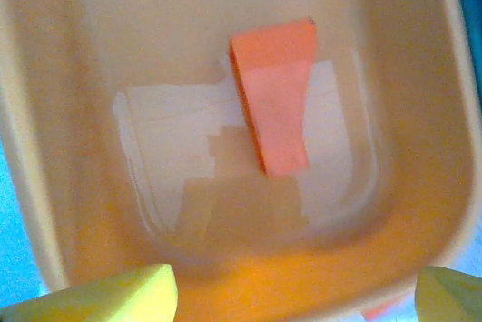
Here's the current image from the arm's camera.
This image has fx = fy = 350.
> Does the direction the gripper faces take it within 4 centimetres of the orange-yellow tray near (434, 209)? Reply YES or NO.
NO
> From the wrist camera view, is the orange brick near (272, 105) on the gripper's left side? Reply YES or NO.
YES
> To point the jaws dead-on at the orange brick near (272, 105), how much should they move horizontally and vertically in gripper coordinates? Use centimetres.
It's 1.0 centimetres to the left and 2.2 centimetres up.
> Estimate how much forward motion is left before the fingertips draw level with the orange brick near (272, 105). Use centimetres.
Still 7.8 centimetres.
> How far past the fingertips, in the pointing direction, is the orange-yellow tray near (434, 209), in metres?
0.059 metres ahead.
